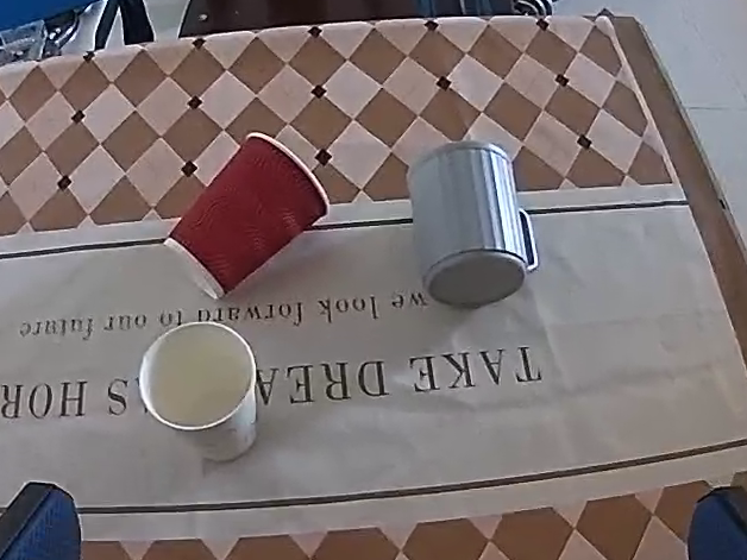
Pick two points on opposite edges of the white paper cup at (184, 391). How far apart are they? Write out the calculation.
Actual size ≈ 7.8 cm
Endpoints: (139, 391), (257, 391)
Apparent size = 257 - 139 = 118 px
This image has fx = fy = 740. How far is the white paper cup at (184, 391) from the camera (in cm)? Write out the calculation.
Distance from the camera = focal length · actual size / apparent size = 740 · 7.8 / 118 = 48.9 cm
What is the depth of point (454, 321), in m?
0.580
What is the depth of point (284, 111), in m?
0.698
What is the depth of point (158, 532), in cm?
48.9
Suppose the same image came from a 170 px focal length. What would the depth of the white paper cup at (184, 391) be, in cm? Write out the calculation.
Distance from the camera = focal length · actual size / apparent size = 170 · 7.8 / 118 = 11.2 cm
